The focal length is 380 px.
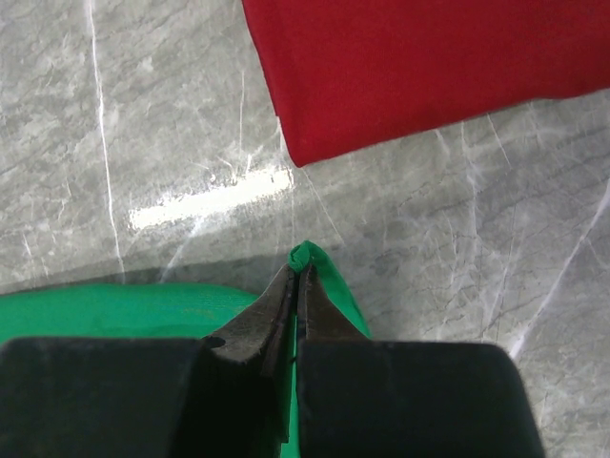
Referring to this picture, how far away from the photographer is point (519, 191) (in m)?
0.195

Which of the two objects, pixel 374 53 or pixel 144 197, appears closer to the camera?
pixel 374 53

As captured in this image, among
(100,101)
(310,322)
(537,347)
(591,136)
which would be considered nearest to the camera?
(310,322)

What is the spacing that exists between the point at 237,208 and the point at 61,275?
145 mm

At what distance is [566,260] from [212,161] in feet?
0.676

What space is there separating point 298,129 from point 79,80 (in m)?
0.152

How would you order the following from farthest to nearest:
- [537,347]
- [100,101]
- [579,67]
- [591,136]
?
[100,101] → [537,347] → [591,136] → [579,67]

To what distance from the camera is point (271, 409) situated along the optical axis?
2.43 inches

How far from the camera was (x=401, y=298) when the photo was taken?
21.8 cm

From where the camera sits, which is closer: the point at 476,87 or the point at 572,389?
the point at 476,87

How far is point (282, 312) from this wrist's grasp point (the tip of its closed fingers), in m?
0.054

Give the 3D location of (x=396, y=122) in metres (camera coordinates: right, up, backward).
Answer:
(0.040, 0.050, -0.177)

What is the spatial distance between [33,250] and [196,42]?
188mm

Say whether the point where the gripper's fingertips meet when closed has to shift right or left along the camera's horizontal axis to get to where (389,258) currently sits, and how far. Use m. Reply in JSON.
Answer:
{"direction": "right", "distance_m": 0.049}

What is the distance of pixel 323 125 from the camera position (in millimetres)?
187

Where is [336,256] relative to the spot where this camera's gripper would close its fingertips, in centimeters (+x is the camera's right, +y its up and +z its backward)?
(2.0, 0.2, -7.2)

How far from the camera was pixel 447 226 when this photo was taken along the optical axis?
0.206m

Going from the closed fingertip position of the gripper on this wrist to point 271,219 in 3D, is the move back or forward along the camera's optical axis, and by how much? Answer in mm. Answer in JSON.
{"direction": "forward", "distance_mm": 76}

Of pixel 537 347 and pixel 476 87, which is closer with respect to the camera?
pixel 476 87

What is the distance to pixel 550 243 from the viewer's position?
0.197m

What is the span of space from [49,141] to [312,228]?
185 mm

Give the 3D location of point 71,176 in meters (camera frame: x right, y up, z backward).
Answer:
(-0.160, 0.034, -0.247)

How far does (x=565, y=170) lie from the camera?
189mm

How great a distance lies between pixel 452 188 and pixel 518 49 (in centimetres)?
7.1

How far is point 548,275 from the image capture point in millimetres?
200

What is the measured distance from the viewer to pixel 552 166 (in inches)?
7.49

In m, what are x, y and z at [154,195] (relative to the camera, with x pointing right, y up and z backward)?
(-0.100, 0.021, -0.238)
